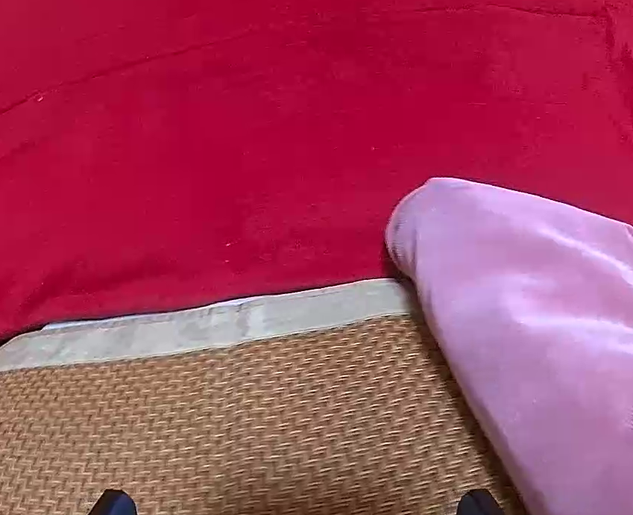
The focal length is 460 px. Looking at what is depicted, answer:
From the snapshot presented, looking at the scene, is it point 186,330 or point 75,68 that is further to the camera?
point 75,68

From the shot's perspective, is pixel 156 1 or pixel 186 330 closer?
pixel 186 330

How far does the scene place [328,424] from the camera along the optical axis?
0.244 metres

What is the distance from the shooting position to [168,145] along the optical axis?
0.417 metres

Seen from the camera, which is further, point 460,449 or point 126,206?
point 126,206

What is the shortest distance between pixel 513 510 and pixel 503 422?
0.144 feet

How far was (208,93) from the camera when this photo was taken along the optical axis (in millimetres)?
424

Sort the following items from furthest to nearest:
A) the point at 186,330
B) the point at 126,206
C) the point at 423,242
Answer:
the point at 126,206 > the point at 186,330 > the point at 423,242

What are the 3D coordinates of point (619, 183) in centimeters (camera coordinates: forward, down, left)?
(39.3, -9.5, -30.6)

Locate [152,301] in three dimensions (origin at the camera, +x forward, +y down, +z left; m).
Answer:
(0.383, 0.034, 0.143)

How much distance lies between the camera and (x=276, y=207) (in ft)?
1.340

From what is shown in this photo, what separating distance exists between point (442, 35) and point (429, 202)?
238mm

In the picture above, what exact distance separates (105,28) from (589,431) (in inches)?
21.76

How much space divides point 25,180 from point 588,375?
0.503 meters

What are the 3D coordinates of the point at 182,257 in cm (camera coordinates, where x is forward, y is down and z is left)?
(40.1, -0.2, 11.9)

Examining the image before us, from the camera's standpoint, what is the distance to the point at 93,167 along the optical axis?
41.4 cm

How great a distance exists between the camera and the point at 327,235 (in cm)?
39.8

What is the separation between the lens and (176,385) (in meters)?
0.288

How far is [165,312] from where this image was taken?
0.382 meters

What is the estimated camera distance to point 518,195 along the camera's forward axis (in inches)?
10.85

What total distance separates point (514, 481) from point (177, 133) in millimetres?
395

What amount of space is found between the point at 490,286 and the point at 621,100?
1.168 feet

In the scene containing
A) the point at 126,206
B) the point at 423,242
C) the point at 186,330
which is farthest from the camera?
the point at 126,206
